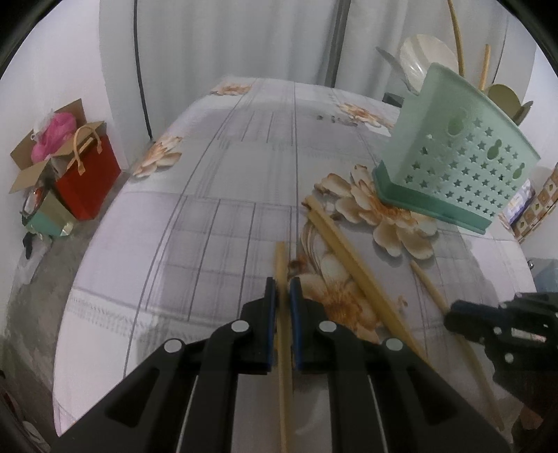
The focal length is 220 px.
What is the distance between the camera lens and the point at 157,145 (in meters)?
0.218

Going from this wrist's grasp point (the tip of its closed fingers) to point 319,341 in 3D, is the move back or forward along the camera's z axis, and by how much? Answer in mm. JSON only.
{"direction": "back", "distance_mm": 56}

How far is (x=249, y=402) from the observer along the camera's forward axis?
0.087m

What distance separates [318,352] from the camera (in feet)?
0.228

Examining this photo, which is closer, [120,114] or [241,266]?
[241,266]

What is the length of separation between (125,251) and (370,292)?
0.178 m

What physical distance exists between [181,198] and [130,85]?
3.575 feet

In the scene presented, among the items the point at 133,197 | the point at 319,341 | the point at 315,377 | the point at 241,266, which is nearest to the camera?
the point at 319,341

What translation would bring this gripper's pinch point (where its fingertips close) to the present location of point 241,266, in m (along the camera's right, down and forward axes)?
(-0.024, -0.015, 0.007)

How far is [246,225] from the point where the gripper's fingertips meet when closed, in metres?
0.054

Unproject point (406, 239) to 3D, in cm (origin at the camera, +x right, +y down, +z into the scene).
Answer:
(11.4, 0.4, 16.8)

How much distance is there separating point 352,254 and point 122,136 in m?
1.139

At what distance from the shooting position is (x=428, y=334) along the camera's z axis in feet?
0.382

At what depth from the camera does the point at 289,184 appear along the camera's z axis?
19.1 centimetres

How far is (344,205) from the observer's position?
182 mm

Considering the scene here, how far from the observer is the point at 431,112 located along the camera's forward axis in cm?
11.2

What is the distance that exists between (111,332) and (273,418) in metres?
0.109

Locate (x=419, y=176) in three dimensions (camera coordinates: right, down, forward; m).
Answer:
(0.128, -0.054, 0.161)

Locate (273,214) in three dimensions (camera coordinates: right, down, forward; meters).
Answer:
(-0.004, -0.016, 0.167)

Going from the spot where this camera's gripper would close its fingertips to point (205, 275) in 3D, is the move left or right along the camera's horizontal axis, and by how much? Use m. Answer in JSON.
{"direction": "left", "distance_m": 0.047}

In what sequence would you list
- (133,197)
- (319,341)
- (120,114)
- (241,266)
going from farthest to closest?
(120,114) → (133,197) → (241,266) → (319,341)

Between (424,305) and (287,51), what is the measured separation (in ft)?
3.457

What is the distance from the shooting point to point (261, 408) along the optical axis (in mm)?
86

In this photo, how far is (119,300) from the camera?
108mm

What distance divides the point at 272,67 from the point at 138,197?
0.964 m

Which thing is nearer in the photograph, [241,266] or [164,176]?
[241,266]
